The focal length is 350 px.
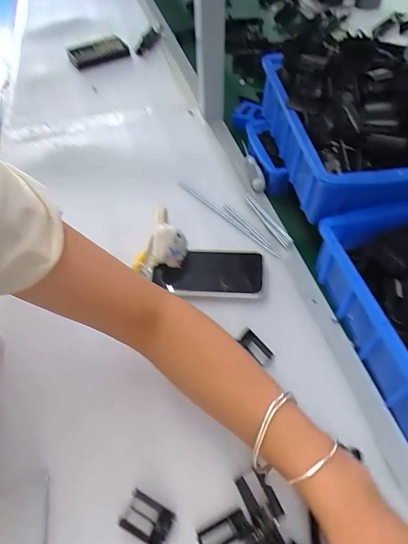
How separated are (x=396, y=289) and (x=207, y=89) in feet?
1.65

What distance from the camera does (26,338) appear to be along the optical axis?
0.34 metres

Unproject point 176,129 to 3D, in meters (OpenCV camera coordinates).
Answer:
(-0.052, -0.271, 0.668)

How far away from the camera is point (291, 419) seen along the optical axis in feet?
0.88

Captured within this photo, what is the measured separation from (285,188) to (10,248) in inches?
15.76

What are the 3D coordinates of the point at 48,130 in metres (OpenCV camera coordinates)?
(-0.302, -0.274, 0.683)

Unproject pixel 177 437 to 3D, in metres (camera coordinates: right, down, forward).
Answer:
(-0.025, 0.161, 0.343)

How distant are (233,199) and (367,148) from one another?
205 millimetres

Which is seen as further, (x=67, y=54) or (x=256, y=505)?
(x=67, y=54)

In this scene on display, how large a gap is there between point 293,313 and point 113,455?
0.819 ft

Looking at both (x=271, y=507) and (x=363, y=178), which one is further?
(x=363, y=178)

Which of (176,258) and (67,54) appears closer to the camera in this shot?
(176,258)

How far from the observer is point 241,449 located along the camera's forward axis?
0.33 meters

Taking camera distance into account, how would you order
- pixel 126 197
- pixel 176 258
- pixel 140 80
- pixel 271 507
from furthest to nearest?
pixel 140 80
pixel 126 197
pixel 176 258
pixel 271 507

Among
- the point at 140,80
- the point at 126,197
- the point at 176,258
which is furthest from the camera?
the point at 140,80

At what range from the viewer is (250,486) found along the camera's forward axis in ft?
1.01

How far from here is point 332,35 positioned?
822 millimetres

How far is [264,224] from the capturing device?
1.700 ft

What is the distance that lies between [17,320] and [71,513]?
7.15 inches

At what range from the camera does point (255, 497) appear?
0.30 metres

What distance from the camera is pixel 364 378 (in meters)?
0.39

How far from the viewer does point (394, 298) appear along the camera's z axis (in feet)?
1.29

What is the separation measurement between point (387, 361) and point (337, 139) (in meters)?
0.27
